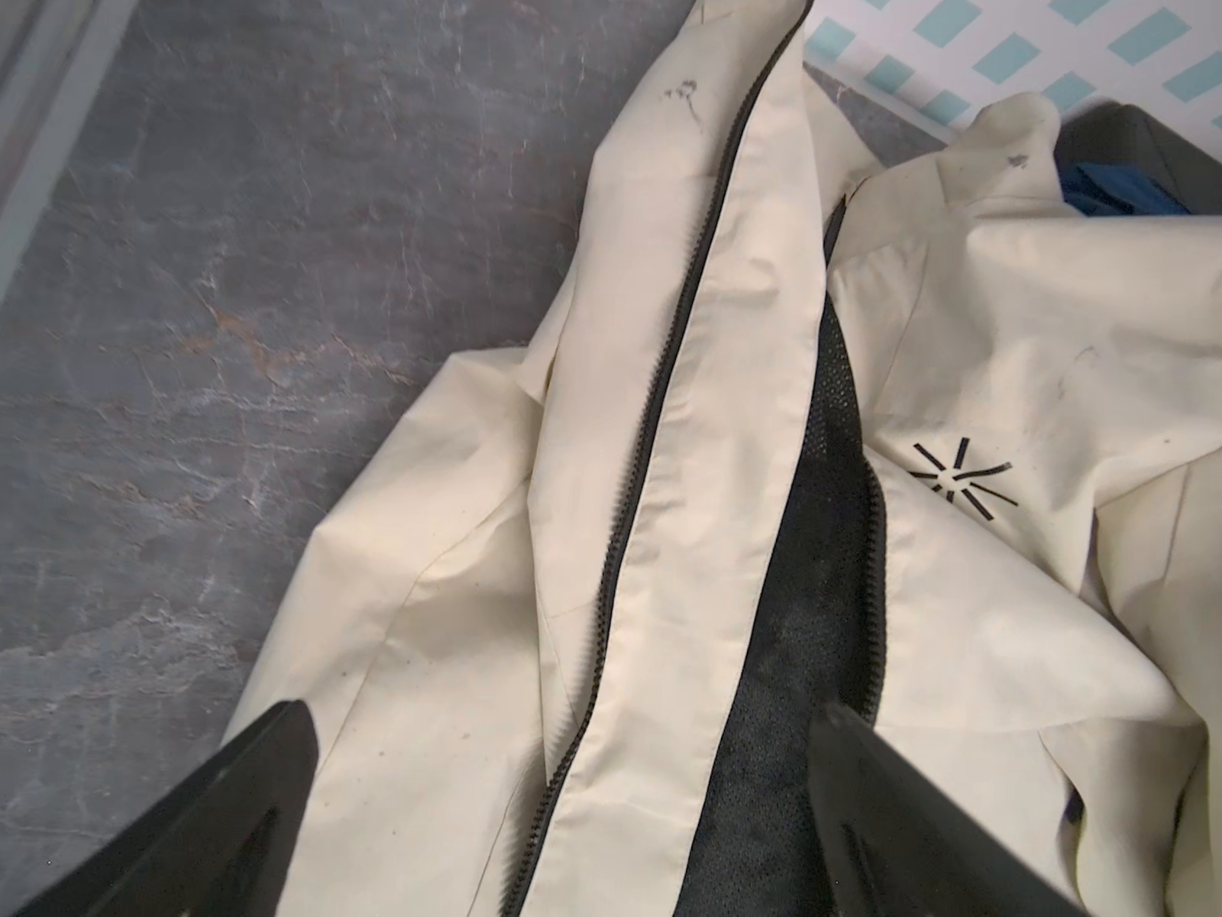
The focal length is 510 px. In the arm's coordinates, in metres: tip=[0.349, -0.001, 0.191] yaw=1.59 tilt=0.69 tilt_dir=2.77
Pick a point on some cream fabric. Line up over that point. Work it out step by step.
Cream fabric: pixel (1062, 345)
Spot straight below the gripper: (458, 614)
Gap right in the picture ≈ 0.258 m
Gap up in the picture ≈ 0.114 m
Picture right, in the arm's axes = (cos(yaw), sin(yaw)) = (cos(1.59), sin(1.59)) = (-0.019, 1.000)
Picture up, in the arm's axes = (-sin(yaw), cos(yaw)) = (-1.000, -0.019)
Move = gap right × picture right + gap up × picture up = 0.258 × (-0.019, 1.000) + 0.114 × (-1.000, -0.019) = (-0.119, 0.256) m
Goal = tip + move = (0.349, -0.001) + (-0.119, 0.256) = (0.230, 0.255) m
Distance to move = √((-0.119)² + 0.256²) = 0.282 m
Lined up to begin with (within 0.02 m)? 0.282 ≥ 0.02, so no
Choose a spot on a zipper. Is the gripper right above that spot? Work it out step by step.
Zipper: pixel (624, 523)
Spot straight below the gripper: (458, 614)
Gap right in the picture ≈ 0.068 m
Gap up in the picture ≈ 0.040 m
Picture right, in the arm's axes = (cos(yaw), sin(yaw)) = (cos(1.59), sin(1.59)) = (-0.019, 1.000)
Picture up, in the arm's axes = (-sin(yaw), cos(yaw)) = (-1.000, -0.019)
Move = gap right × picture right + gap up × picture up = 0.068 × (-0.019, 1.000) + 0.040 × (-1.000, -0.019) = (-0.041, 0.067) m
Goal = tip + move = (0.349, -0.001) + (-0.041, 0.067) = (0.308, 0.066) m
Distance to move = √((-0.041)² + 0.067²) = 0.079 m
Lined up (within 0.02 m)? 0.079 ≥ 0.02, so no
